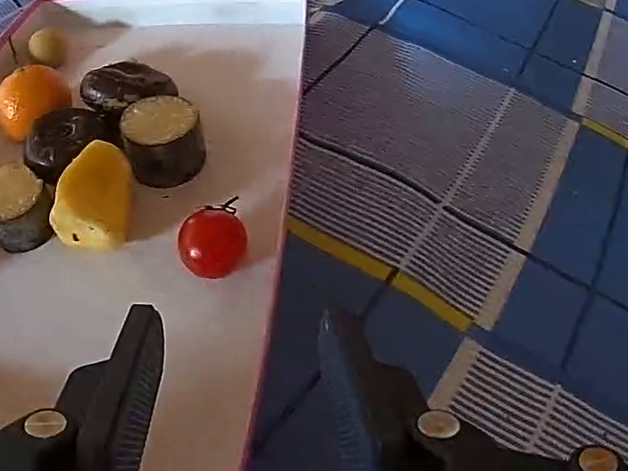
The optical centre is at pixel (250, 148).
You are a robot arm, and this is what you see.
Tell me the x, y and z of the yellow fruit chunk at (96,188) as seen from the camera, in centimeters, with x right, y down, z forward.
(-5.6, 0.6, 20.9)

